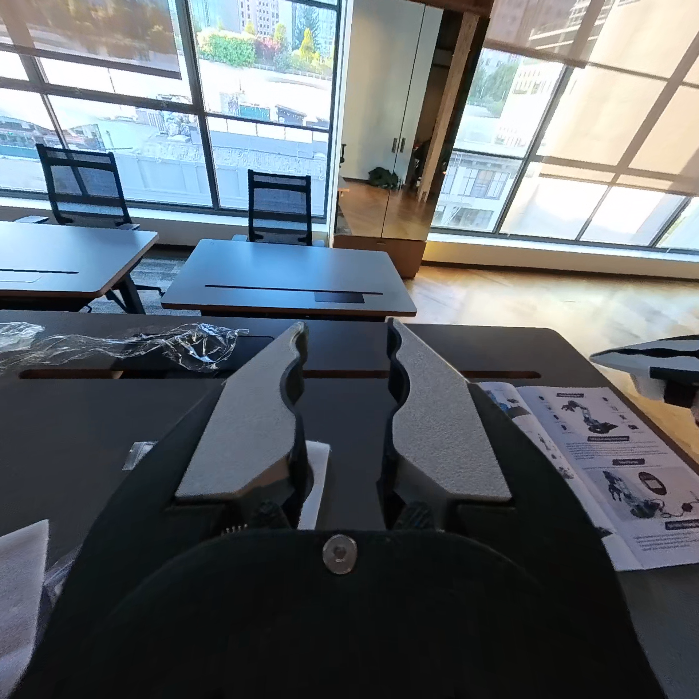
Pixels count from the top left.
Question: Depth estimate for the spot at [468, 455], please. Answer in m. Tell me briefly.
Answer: Approximately 0.07 m.

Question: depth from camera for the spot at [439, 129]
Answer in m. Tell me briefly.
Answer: Close to 2.38 m.

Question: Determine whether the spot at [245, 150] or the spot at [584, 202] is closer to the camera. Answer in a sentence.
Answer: I'd say the spot at [245, 150].

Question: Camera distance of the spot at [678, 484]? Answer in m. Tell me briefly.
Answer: About 0.44 m.

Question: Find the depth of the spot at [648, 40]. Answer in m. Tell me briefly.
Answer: Roughly 2.67 m from the viewpoint.

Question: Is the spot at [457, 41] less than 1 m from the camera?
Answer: No

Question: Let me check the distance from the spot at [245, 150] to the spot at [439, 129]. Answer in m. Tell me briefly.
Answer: approx 1.82 m

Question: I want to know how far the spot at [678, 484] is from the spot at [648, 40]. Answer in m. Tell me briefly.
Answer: 4.36 m or so.

